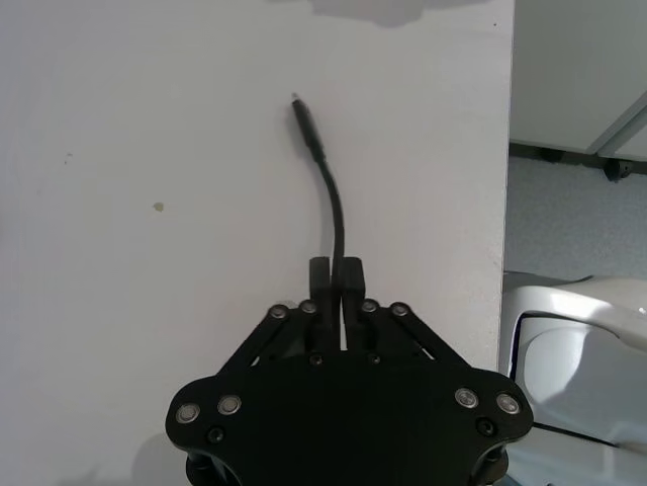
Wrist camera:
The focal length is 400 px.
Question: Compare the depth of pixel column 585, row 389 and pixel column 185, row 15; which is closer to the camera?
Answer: Pixel column 185, row 15.

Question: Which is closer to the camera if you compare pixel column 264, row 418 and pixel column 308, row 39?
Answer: Pixel column 264, row 418.

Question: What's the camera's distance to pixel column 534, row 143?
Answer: 106.4 cm.

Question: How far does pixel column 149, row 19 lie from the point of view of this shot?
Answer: 27.3 cm.

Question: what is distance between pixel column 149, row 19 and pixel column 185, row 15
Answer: 2.6 cm.

